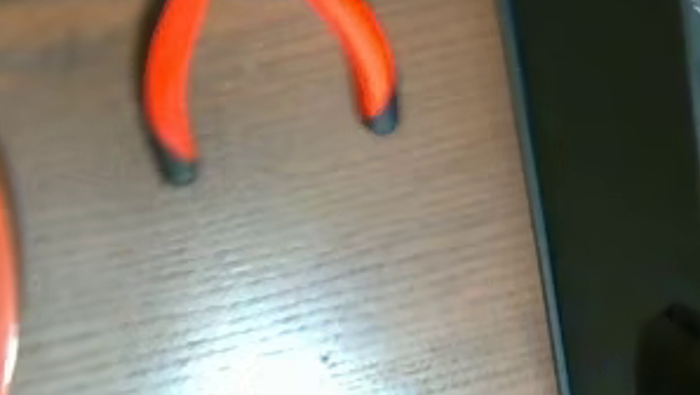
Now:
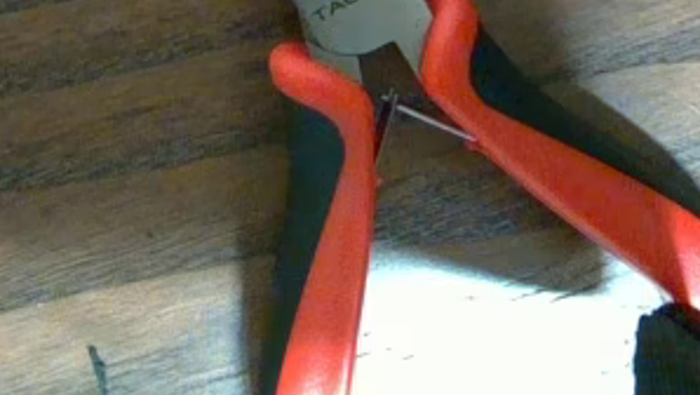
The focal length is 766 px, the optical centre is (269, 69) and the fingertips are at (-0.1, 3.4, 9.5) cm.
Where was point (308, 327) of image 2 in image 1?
[170, 19]
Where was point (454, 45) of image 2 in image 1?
out of view
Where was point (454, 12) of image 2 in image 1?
out of view
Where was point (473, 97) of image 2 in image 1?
out of view
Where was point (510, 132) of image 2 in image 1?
out of view
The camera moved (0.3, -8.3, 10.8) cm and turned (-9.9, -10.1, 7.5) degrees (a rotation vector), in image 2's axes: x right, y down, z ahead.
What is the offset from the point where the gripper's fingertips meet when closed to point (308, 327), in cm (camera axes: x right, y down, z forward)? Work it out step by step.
Match in image 1: (170, 19)
Lens distortion: small
Corrected for the turn = (170, 19) rotated by (9.9, 10.1, -7.5) degrees = (290, -111)
Parallax in y = -111 - 327 = -438 px
Pixels from centre = -111 - 69 = -180 px
Depth = (focal length * move down - pixels from centre * move ahead) / parallax = (766 * (-8.3) - (-180) * 10.8) / (-438) = (-6357.8 - (-1944)) / (-438) = -4413.8 / (-438) = 10.1 cm
Right of the camera = (x - centre x) * depth / focal length = (308 - 269) * 10.1 / 766 = 0.5 cm
Down from the camera = (y - centre y) * depth / focal length = (327 - 69) * 10.1 / 766 = 3.4 cm
From the fingertips = (right, down, depth) - fingertips = (0.5, 3.4, 10.1) - (-0.1, 3.4, 9.5) = (0.6, 0.0, 0.6) cm
Between the fingers? yes
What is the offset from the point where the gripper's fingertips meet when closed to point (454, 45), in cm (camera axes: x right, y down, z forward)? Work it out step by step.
Match in image 1: out of view, so can't triangulate
Estimated depth ≈ 9.0 cm
Right of the camera = (x - centre x) * depth / focal length = (454 - 269) * 9.0 / 766 = 2.2 cm
Down from the camera = (y - centre y) * depth / focal length = (45 - 69) * 9.0 / 766 = -0.3 cm
From the fingertips = (right, down, depth) - fingertips = (2.2, -0.3, 9.0) - (-0.1, 3.4, 9.5) = (2.3, -3.7, -0.5) cm
Between the fingers? no
